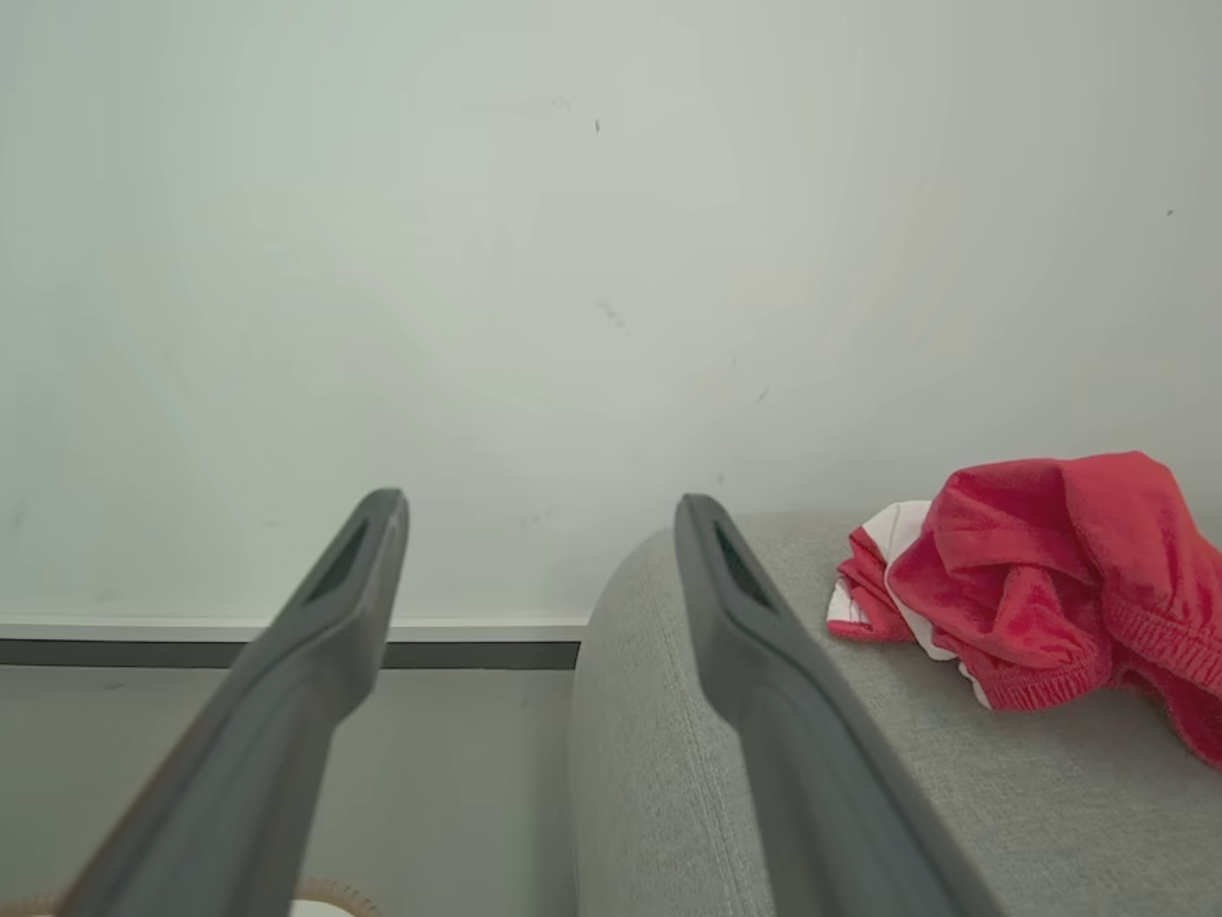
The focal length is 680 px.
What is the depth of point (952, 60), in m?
0.57
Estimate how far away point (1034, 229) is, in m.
0.63
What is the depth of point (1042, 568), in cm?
26.9
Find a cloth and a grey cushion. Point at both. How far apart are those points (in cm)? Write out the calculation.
Cloth: pixel (1049, 577), depth ≈ 26.8 cm
Grey cushion: pixel (1099, 824), depth ≈ 23.9 cm
Difference in the image plane ≈ 8.7 cm
Depth difference = 26.8 − 23.9 = 2.9 cm
Total distance = √(difference in the image plane² + depth difference²) = √(8.7² + 2.9²) = 9.2 cm
